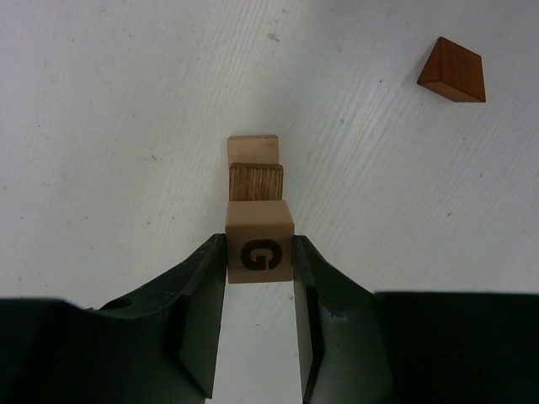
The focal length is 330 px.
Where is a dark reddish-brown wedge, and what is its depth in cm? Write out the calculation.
Location: (451, 71)
Opposite edges: (427, 59), (484, 87)
Size in the image = √((484 - 427)² + (87 - 59)²) = 64 px
Actual size ≈ 3.6 cm
Distance = focal length × actual size / size in the image = 330 × 3.6 / 64 = 18.6 cm
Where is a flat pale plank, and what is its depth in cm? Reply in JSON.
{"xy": [253, 149], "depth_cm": 18.2}
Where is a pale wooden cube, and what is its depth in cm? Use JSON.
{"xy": [260, 263], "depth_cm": 15.1}
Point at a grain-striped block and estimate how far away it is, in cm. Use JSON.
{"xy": [257, 181], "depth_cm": 17.6}
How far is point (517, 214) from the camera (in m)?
0.23
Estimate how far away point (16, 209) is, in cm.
21.0
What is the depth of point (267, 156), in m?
0.18
